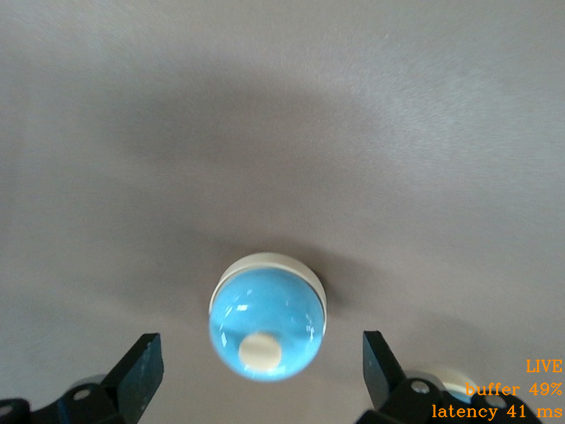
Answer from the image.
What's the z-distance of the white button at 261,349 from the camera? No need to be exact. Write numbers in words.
fifteen centimetres
